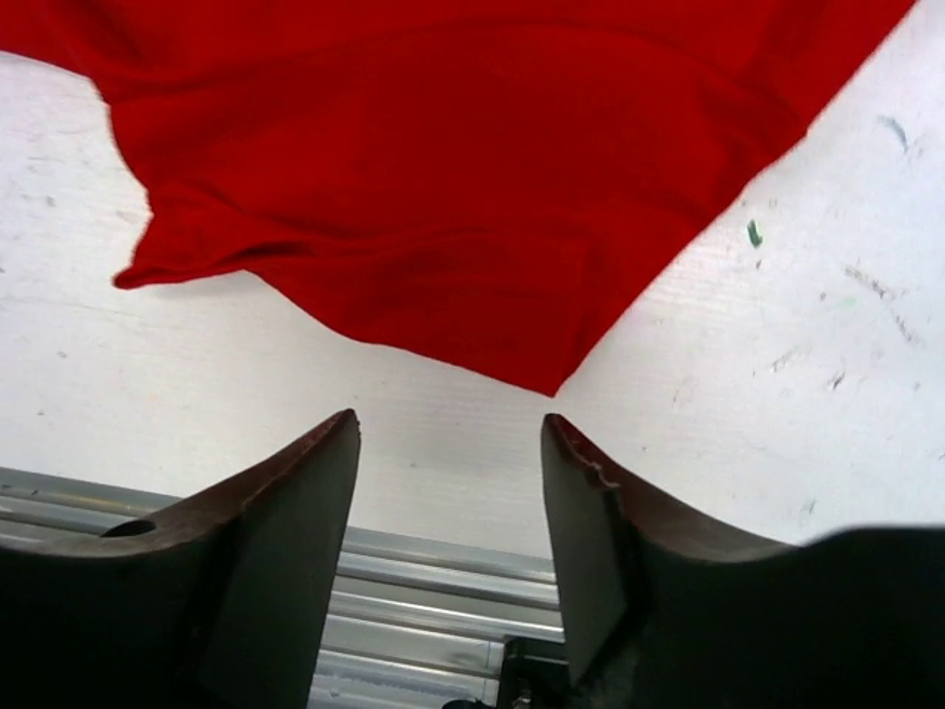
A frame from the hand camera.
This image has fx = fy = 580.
Q1. Given the gripper's current pointing direction, how far ahead of the fingertips is the red cloth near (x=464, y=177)?
A1. About 8.0 cm along the axis.

Q2. left/right distance from the fingertips to the red cloth
A2. For the red cloth: 0.3 cm right.

